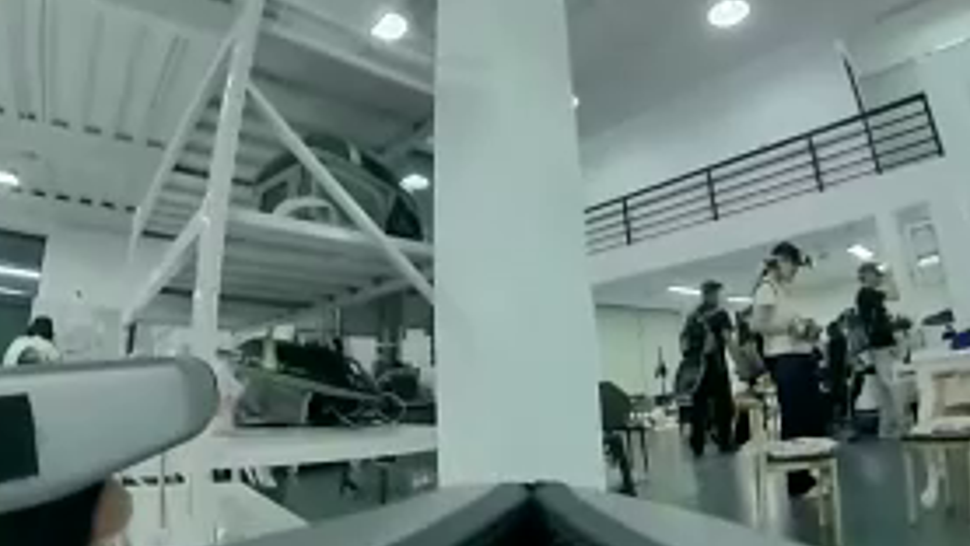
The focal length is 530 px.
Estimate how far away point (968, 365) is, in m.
1.979
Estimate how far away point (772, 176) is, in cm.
589.4
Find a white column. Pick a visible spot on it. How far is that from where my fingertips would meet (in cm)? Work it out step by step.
Where the fingertips would meet: at (508, 479), depth: about 10.7 cm
White column: at (520, 358), depth: about 95.9 cm
Forward = object depth - fingertip depth = 95.9 - 10.7 = 85.2 cm
Right of the fingertips: about -3.2 cm
Down from the fingertips: about 18.5 cm
Total distance = sqrt(forward^2 + right^2 + down^2) = sqrt(85.2^2 + (-3.2)^2 + 18.5^2) = 87.2 cm
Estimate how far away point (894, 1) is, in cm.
548.4
